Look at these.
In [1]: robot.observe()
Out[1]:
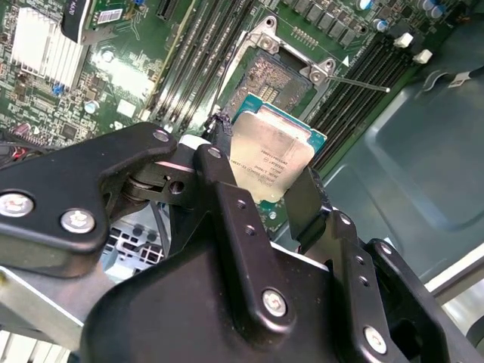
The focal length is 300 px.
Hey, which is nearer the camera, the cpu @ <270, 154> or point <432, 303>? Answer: Point <432, 303>
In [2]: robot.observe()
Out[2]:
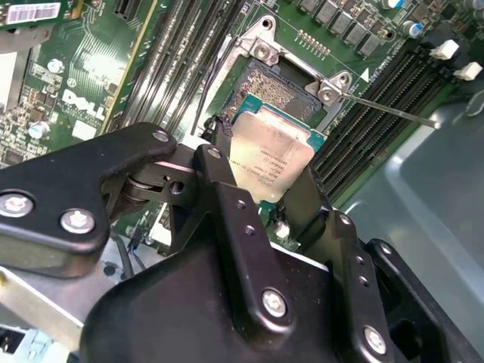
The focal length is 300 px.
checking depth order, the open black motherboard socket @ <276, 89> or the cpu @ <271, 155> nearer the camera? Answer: The cpu
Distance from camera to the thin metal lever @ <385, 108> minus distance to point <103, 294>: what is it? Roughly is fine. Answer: Approximately 0.12 m
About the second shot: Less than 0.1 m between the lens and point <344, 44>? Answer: No
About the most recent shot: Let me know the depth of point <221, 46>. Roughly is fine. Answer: Approximately 0.17 m
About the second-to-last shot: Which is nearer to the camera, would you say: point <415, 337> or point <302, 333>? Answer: Point <302, 333>
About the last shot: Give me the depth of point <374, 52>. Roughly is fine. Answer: Approximately 0.17 m
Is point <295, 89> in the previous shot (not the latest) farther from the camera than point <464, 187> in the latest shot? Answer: Yes
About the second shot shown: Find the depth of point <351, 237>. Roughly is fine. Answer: Approximately 0.11 m
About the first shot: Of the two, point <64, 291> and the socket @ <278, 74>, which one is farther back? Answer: The socket @ <278, 74>
